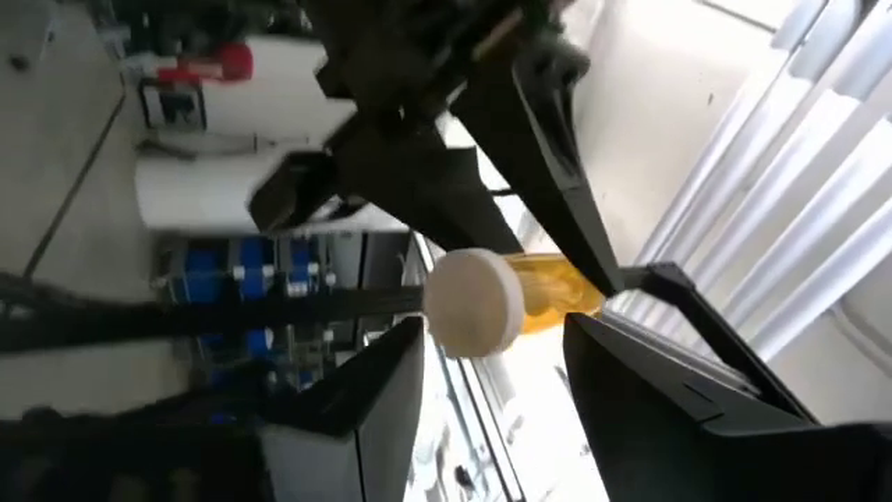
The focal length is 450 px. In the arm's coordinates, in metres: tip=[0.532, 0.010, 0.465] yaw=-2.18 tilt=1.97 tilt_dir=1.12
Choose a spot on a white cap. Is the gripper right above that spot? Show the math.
White cap: pixel (474, 301)
Where the gripper would land: (492, 334)
Offset right in the picture ≈ 0.005 m, after correcting for the viewing angle (in raw pixels, the point is left of the landing spot)
Offset up in the picture ≈ -0.010 m, after correcting for the viewing angle (in raw pixels, the point is above the landing spot)
Picture right, in the arm's axes = (cos(yaw), sin(yaw)) = (cos(-2.18), sin(-2.18)) = (-0.572, -0.820)
Picture up, in the arm's axes = (-sin(yaw), cos(yaw)) = (0.820, -0.572)
Move = offset right · picture right + offset up · picture up = 0.005 · (-0.572, -0.820) + (-0.010) · (0.820, -0.572) = (-0.011, 0.002) m
Target = tip + move = (0.532, 0.010) + (-0.011, 0.002) = (0.521, 0.012) m
Distance to move = √((-0.011)² + 0.002²) = 0.011 m
Lined up (within 0.02 m)? 0.011 < 0.02, so yes
